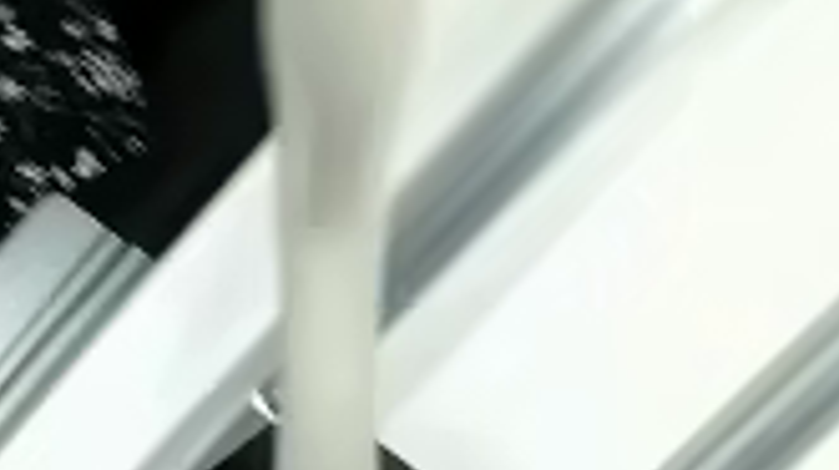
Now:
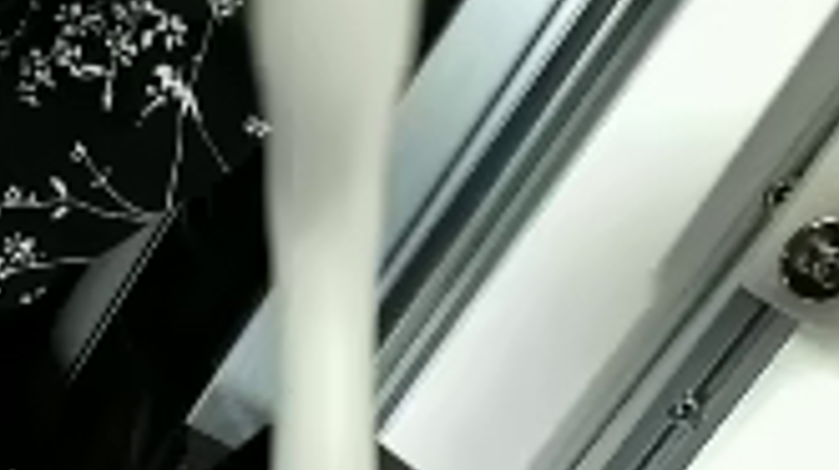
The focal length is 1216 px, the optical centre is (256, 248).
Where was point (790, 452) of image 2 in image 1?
[808, 23]
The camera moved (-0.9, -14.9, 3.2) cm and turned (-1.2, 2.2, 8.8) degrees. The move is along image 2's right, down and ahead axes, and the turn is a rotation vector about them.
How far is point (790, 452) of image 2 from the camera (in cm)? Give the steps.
Same point in image 1: (808, 23)
Lens distortion: small
Without the rotation = (808, 23) rotated by (1.2, -2.2, -8.8) degrees = (713, -77)
Shift in y = -77 - 452 = -529 px
Pixels from centre = -77 - 248 = -325 px
Depth = (focal length * move down - pixels from centre * move ahead) / shift = (1216 * (-14.9) - (-325) * 3.2) / (-529) = (-18118.4 - (-1040)) / (-529) = -17078.4 / (-529) = 32.3 cm
